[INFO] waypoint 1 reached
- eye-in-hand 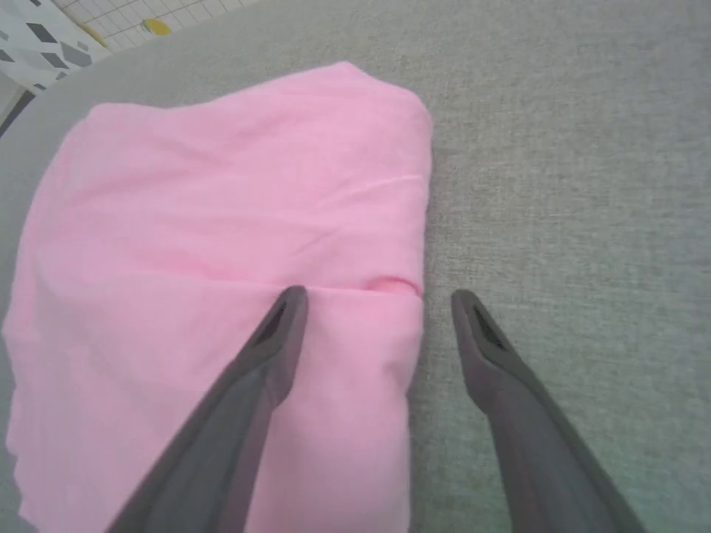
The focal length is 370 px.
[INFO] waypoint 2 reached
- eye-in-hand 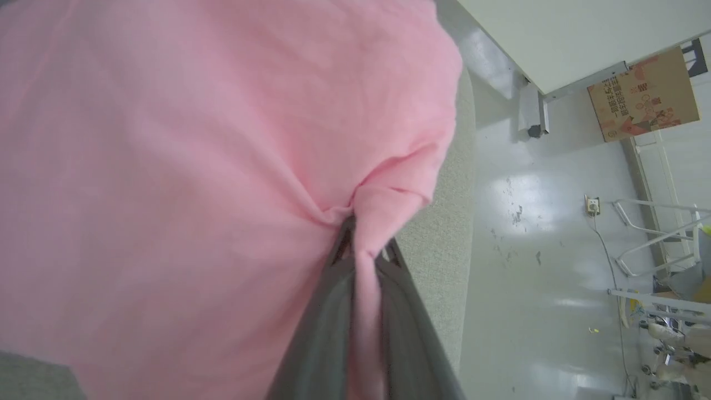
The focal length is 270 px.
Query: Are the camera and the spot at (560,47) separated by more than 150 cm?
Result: no
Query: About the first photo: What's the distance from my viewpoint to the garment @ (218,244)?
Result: 12.5 cm
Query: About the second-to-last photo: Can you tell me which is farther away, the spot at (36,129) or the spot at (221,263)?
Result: the spot at (36,129)
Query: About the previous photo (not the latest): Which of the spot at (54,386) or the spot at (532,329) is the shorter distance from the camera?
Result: the spot at (532,329)
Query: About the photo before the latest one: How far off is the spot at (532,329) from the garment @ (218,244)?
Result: 10.4 cm
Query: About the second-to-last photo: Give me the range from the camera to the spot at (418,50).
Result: 18.0 cm
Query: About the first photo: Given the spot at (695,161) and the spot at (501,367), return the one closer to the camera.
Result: the spot at (501,367)
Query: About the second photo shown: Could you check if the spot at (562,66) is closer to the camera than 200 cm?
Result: yes
